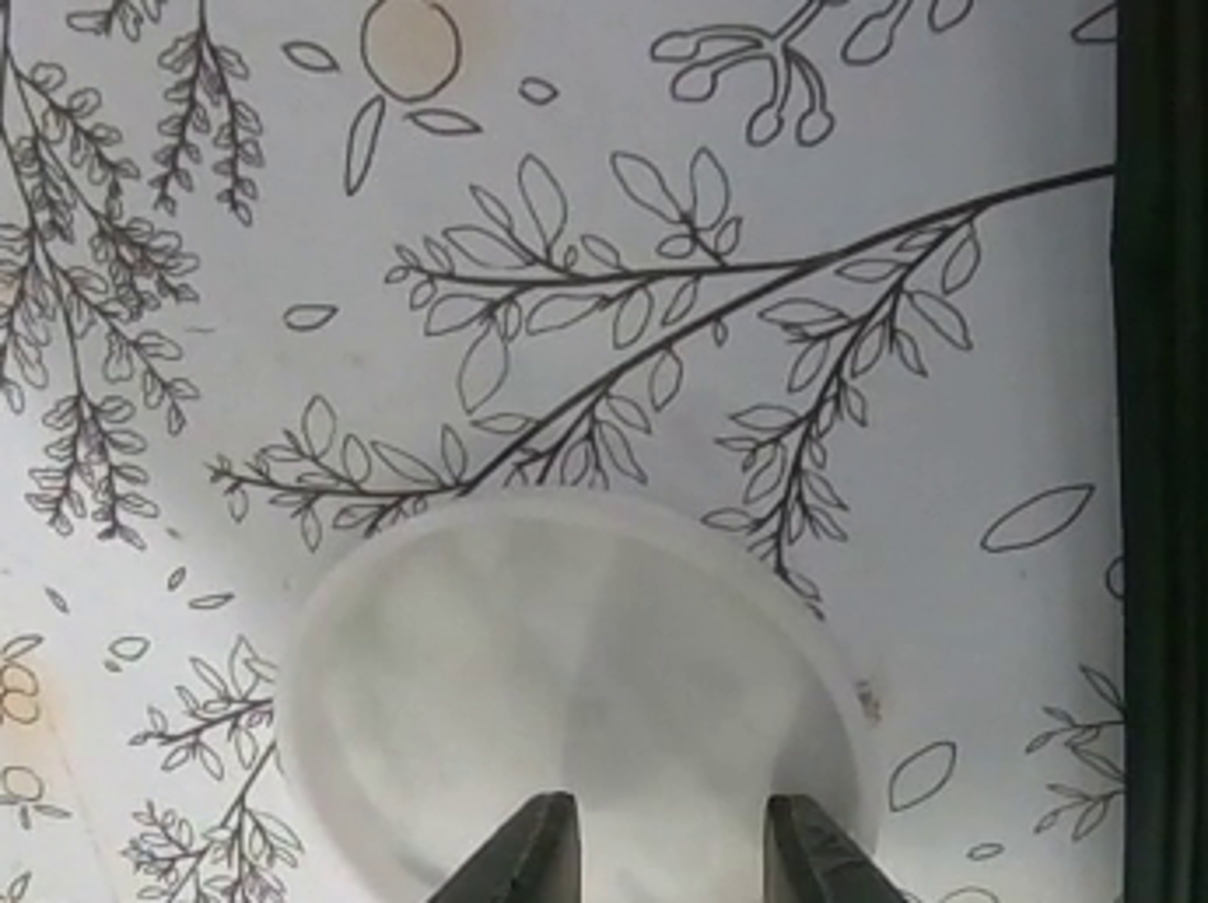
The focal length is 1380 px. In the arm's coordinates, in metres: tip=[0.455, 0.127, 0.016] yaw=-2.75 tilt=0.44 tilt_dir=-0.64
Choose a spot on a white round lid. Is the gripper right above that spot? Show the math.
White round lid: pixel (561, 680)
Going straight down, the gripper lands at: (676, 806)
Gap right in the image ≈ -0.013 m
Gap up in the image ≈ 0.016 m
Image right, in the arm's axes = (cos(yaw), sin(yaw)) = (cos(-2.75), sin(-2.75)) = (-0.924, -0.382)
Image up, in the arm's axes = (-sin(yaw), cos(yaw)) = (0.382, -0.924)
Move = gap right × image right + gap up × image up = -0.013 × (-0.924, -0.382) + 0.016 × (0.382, -0.924) = (0.018, -0.010) m
New position = tip + move = (0.455, 0.127) + (0.018, -0.010) = (0.473, 0.117) m
Length of the move = √(0.018² + (-0.010)²) = 0.021 m
Lined up (within 0.02 m)? 0.021 ≥ 0.02, so no
